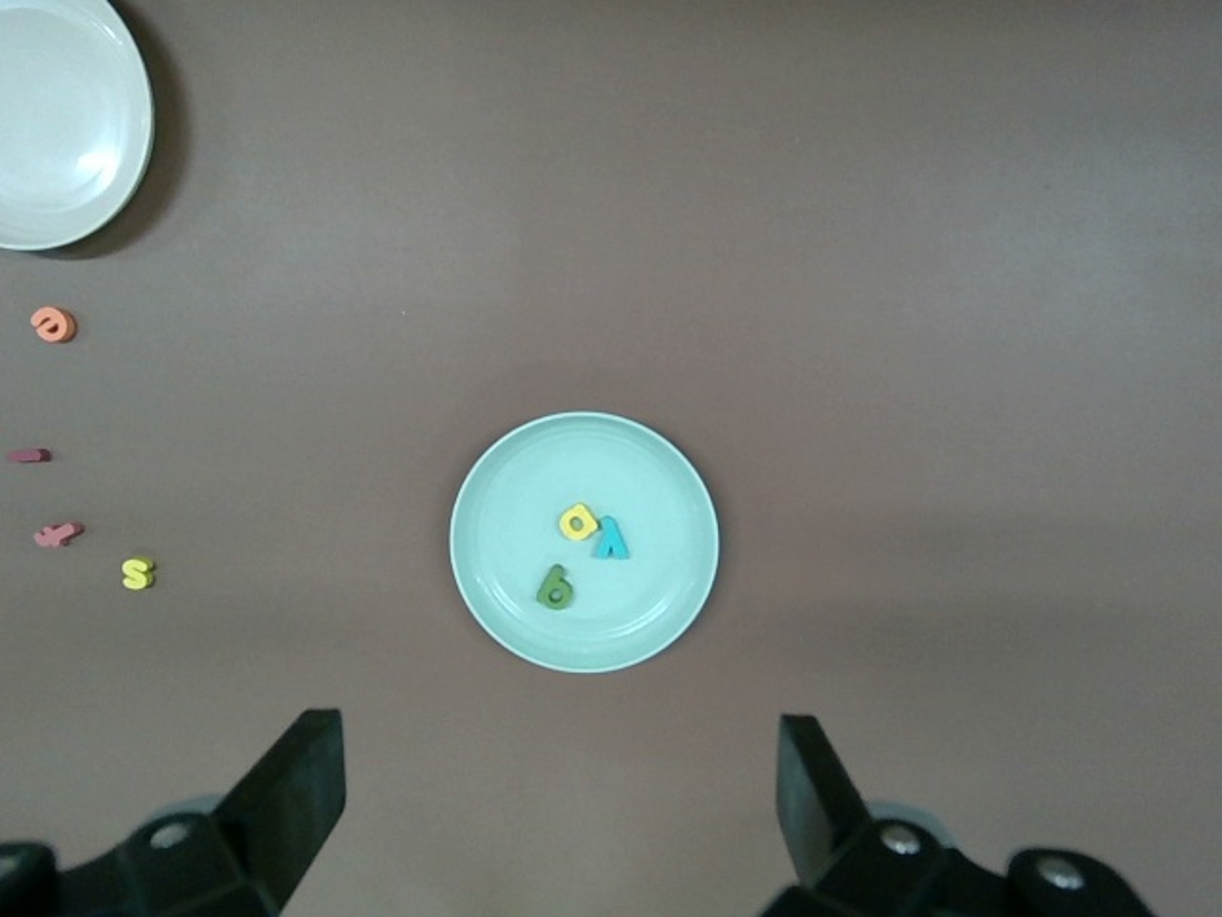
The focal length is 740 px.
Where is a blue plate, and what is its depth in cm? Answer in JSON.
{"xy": [608, 463], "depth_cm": 55.3}
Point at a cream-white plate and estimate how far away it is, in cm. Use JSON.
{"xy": [73, 81], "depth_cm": 51.9}
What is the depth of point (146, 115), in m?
0.513
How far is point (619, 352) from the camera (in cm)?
54.7
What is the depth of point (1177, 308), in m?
0.528
